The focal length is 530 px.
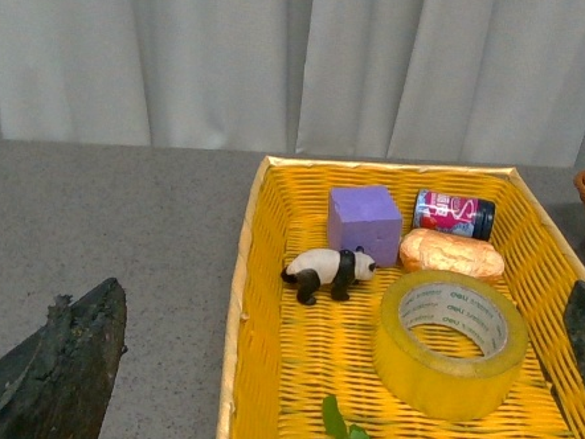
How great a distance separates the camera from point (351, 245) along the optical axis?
49.8 cm

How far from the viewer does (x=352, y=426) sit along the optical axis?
33.4 cm

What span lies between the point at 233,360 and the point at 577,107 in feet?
1.92

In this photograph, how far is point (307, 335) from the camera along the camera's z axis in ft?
1.49

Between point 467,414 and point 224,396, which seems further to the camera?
point 467,414

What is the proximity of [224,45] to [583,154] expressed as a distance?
0.52 metres

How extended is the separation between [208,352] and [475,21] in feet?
1.55

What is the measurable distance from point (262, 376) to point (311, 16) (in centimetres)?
41.4

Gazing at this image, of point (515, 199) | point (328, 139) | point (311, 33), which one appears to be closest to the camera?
point (515, 199)

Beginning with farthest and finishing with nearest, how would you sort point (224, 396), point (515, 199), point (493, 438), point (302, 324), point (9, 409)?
point (515, 199), point (302, 324), point (493, 438), point (224, 396), point (9, 409)

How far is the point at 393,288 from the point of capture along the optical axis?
17.10 inches

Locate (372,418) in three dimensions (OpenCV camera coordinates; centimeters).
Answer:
(5.9, 14.6, 39.3)

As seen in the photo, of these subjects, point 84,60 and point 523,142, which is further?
point 523,142

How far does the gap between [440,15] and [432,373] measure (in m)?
0.41

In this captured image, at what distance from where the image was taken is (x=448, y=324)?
1.531 feet

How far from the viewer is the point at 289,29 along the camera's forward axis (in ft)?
2.09

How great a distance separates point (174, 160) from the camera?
0.70 m

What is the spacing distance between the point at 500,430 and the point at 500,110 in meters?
0.44

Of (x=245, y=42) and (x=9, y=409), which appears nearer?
(x=9, y=409)

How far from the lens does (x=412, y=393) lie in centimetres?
39.2

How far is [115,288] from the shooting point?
94 millimetres

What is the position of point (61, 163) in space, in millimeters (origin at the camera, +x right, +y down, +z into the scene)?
(-299, -73, 679)

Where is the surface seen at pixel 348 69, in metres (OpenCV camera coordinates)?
(0.069, -0.185, 0.643)
